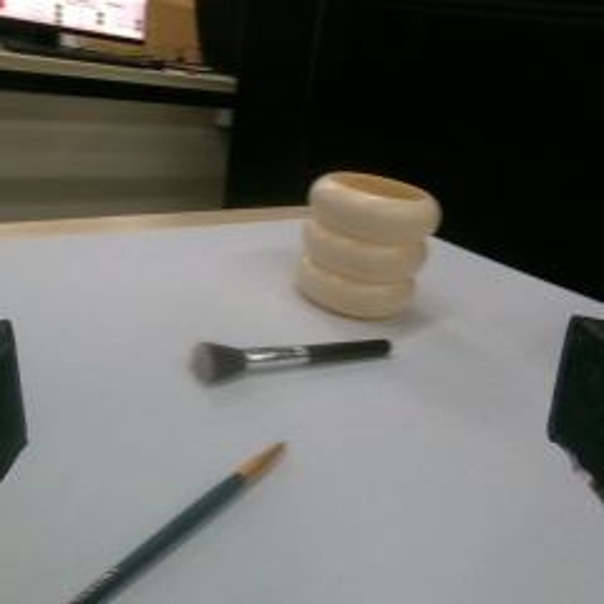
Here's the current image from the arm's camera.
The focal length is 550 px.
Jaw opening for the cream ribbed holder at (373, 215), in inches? 3.8 inches
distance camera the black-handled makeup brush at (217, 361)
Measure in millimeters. 318 millimeters
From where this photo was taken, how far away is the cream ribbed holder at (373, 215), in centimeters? 39.9 centimeters
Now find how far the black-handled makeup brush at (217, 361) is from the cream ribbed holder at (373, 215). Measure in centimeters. 16.9 centimeters
